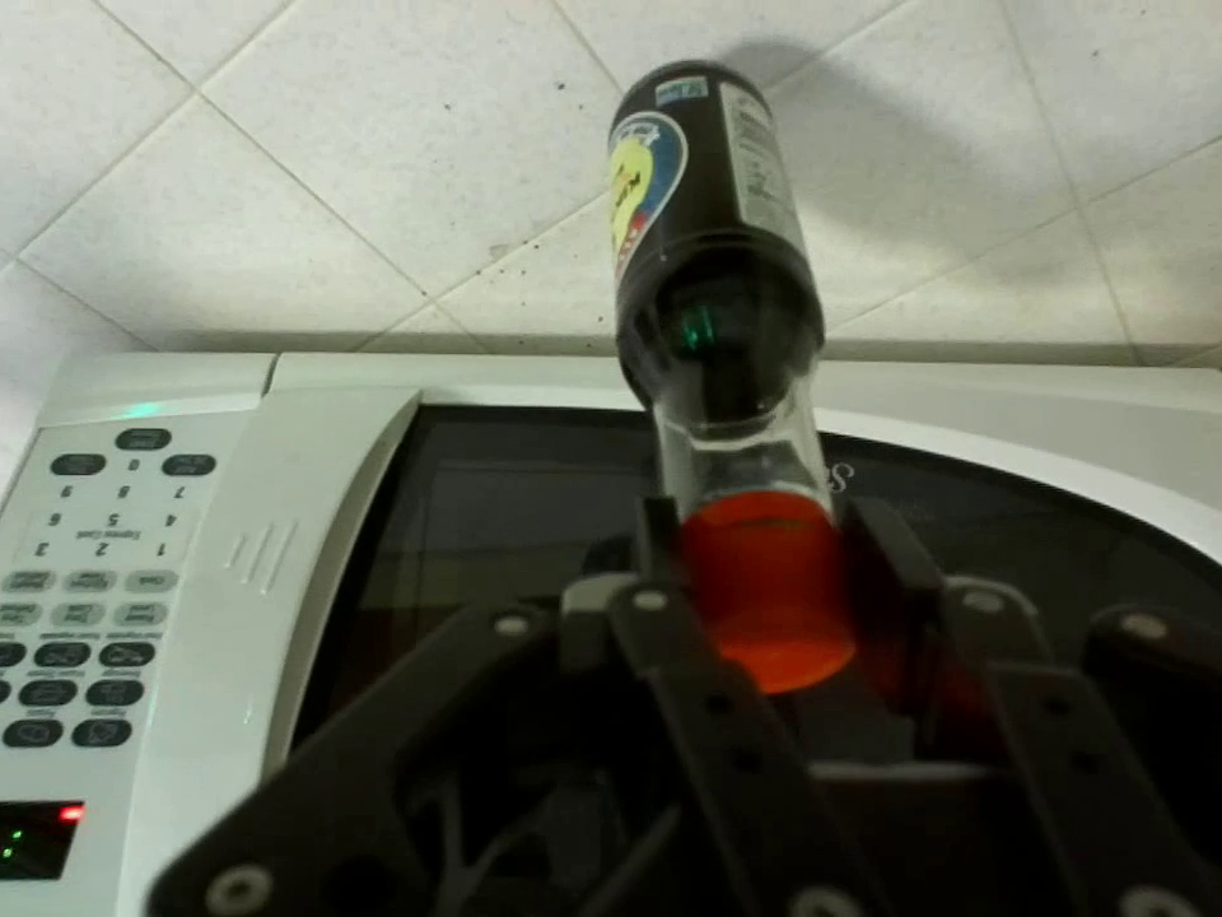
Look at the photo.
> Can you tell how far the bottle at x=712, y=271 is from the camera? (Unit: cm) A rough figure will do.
20cm
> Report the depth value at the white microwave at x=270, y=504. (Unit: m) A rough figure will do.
0.29m
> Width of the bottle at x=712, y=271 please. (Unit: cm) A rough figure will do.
4cm
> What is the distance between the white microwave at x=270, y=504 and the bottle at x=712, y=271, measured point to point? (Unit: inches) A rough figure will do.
6in
